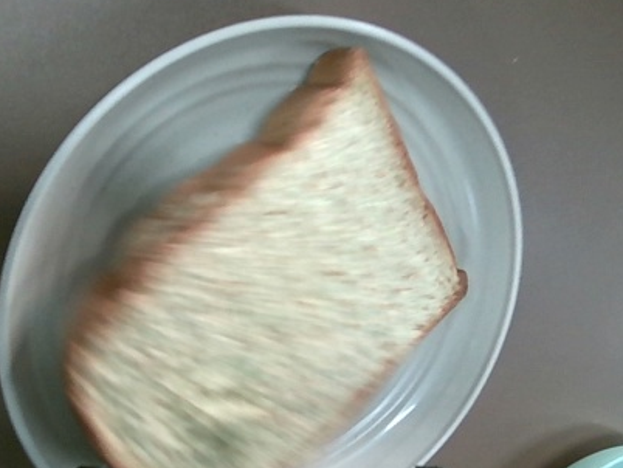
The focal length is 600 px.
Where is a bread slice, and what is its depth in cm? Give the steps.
Pixel: (282, 281)
Endpoints: (100, 452), (414, 171)
Size in the image = √((414 − 100)² + (452 − 171)²) = 421 px
Actual size ≈ 13.1 cm
Distance from the camera = focal length × actual size ÷ size in the image = 600 × 13.1 ÷ 421 = 18.7 cm
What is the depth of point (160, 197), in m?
0.203
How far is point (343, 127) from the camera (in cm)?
18.2
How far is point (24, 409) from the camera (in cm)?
20.1
